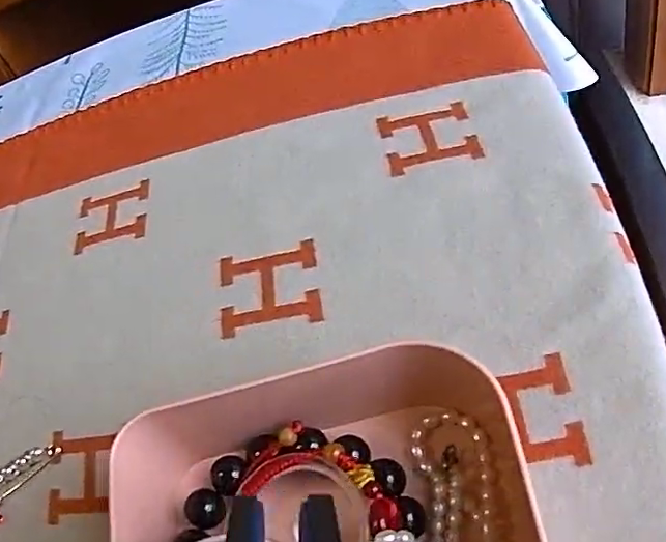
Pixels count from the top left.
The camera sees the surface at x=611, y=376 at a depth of 22 centimetres.
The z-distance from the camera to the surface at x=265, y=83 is 37 centimetres.
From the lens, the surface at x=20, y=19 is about 100 centimetres away.
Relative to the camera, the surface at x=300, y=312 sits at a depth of 27 centimetres.
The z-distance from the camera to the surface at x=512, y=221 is 27 centimetres.
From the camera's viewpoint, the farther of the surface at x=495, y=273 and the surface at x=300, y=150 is the surface at x=300, y=150.
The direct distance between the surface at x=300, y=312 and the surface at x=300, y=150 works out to 10 centimetres.
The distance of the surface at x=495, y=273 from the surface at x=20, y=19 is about 109 centimetres.
